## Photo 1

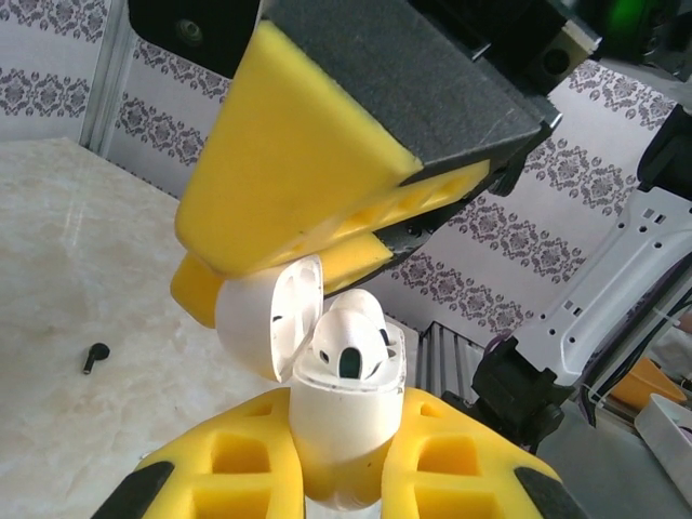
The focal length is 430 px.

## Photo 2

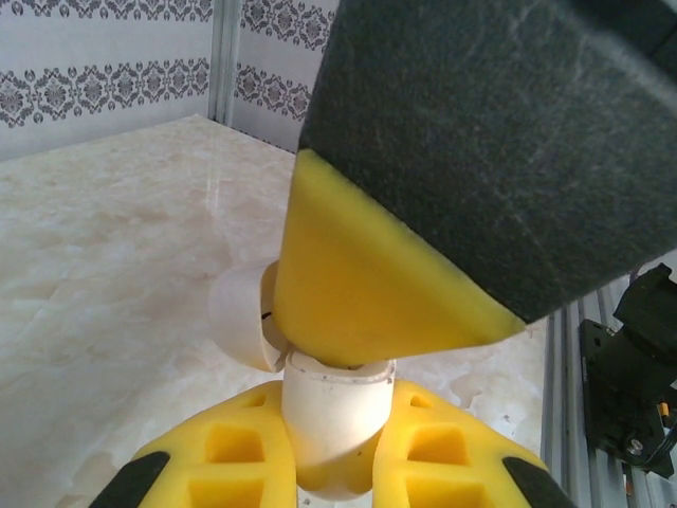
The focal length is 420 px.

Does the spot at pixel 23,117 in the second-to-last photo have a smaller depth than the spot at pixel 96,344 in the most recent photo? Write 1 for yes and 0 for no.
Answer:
0
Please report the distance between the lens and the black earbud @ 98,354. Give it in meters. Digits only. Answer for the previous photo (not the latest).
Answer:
0.372
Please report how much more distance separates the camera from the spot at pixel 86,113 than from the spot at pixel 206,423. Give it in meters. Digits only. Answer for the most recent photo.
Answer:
0.562
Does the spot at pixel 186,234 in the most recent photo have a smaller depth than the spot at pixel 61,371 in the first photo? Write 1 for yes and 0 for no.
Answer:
0
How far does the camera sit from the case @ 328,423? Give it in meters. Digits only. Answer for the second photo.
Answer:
0.070
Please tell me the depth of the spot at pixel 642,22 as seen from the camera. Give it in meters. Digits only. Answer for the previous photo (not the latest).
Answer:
0.165
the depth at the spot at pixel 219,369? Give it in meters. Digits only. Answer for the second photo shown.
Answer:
0.353
